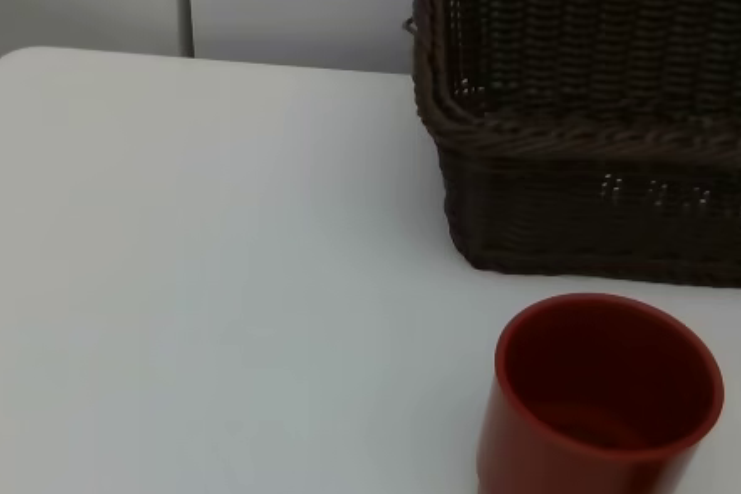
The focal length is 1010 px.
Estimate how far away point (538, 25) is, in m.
0.575
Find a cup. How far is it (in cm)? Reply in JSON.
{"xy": [606, 401], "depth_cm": 42.7}
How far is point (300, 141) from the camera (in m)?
0.586
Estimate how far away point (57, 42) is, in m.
0.656
